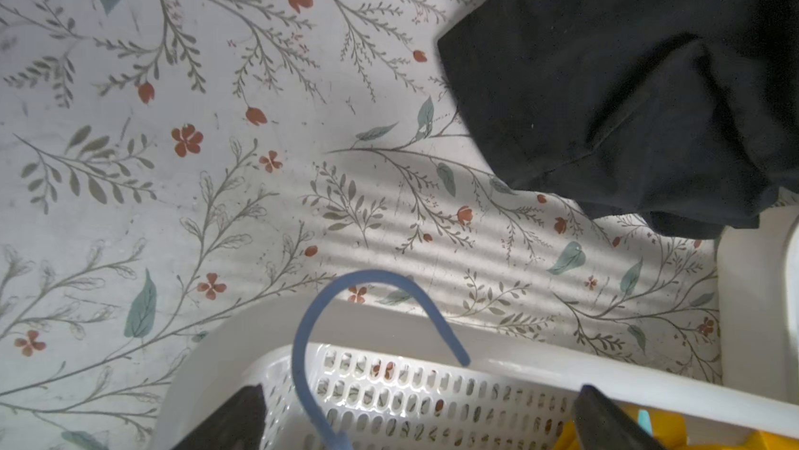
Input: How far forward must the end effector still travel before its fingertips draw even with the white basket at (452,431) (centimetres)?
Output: 6.9
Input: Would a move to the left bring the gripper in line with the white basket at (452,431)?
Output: no
